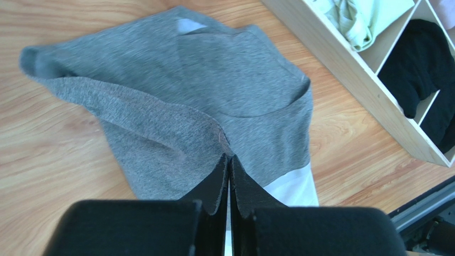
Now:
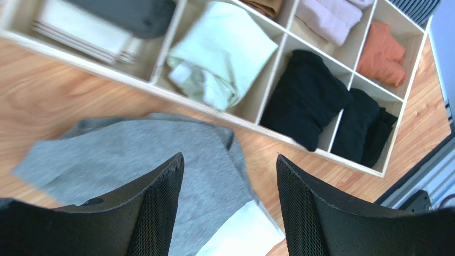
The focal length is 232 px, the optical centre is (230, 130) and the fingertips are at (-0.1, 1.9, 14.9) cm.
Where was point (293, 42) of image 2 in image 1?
[423, 9]
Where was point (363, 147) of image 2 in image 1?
[445, 131]
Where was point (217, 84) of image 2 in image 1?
[363, 21]
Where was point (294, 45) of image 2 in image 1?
[421, 13]
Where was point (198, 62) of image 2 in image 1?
out of view
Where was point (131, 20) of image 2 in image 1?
out of view
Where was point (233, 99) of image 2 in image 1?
[365, 42]
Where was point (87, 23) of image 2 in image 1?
out of view
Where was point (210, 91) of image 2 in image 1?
[358, 25]
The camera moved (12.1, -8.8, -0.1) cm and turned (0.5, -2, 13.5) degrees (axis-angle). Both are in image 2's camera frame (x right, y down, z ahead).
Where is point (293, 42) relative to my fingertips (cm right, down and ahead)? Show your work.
Match in image 1: (423, 9)
Lens distortion: small
Without the rotation = (423, 9) rotated by (-0.5, 2, -13.5) degrees = (401, -35)
Parallax in x = 401 - 293 = 108 px
Pixels from centre = 401 - 230 = 171 px
Depth = (focal length * move right - pixels from centre * move ahead) / parallax = (232 * 12.1 - 171 * (-0.1)) / 108 = (2807.2 - (-17.1)) / 108 = 2824.3 / 108 = 26.2 cm
Right of the camera = (x - centre x) * depth / focal length = (293 - 230) * 26.2 / 232 = 7.1 cm
Down from the camera = (y - centre y) * depth / focal length = (42 - 130) * 26.2 / 232 = -9.9 cm
Offset = (right, down, depth) - fingertips = (7.1, -9.9, 26.2) - (-0.1, 1.9, 14.9) = (7.2, -11.8, 11.3) cm
Between the fingers? no
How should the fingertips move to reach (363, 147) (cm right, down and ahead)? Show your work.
Match in image 1: (445, 131)
Lens distortion: small
Without the rotation = (445, 131) rotated by (-0.5, 2, -13.5) degrees = (455, 80)
Parallax in x = 455 - 363 = 92 px
Pixels from centre = 455 - 230 = 225 px
Depth = (focal length * move right - pixels from centre * move ahead) / parallax = (232 * 12.1 - 225 * (-0.1)) / 92 = (2807.2 - (-22.5)) / 92 = 2829.7 / 92 = 30.8 cm
Right of the camera ~ 17.9 cm
Down from the camera ~ 2.3 cm
Offset = (right, down, depth) - fingertips = (17.9, 2.3, 30.8) - (-0.1, 1.9, 14.9) = (18.0, 0.4, 15.9) cm
Between the fingers? no
